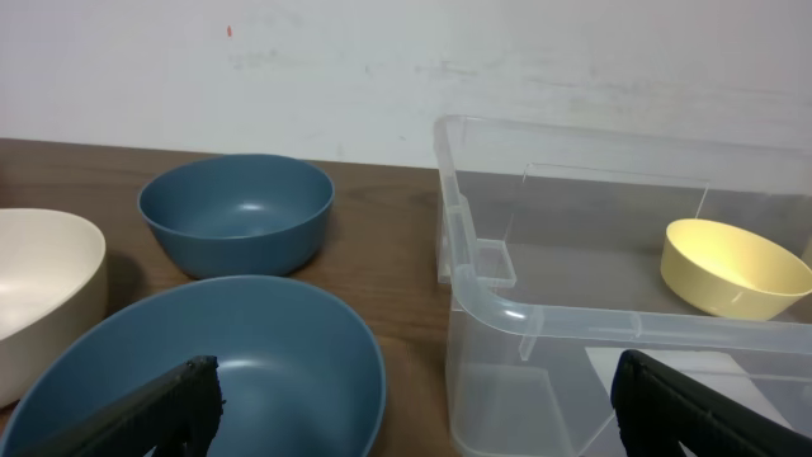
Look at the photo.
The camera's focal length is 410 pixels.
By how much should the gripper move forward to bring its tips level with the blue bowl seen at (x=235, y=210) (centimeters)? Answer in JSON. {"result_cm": 33.4}
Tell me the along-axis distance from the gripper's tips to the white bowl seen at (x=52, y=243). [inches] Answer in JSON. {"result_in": 8.5}
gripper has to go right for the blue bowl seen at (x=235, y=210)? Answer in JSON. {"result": false}
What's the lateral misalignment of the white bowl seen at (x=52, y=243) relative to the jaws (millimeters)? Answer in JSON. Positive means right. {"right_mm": -285}
